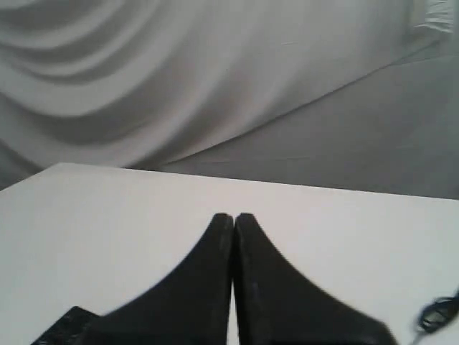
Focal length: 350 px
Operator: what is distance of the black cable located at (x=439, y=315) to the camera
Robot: 14.8 inches
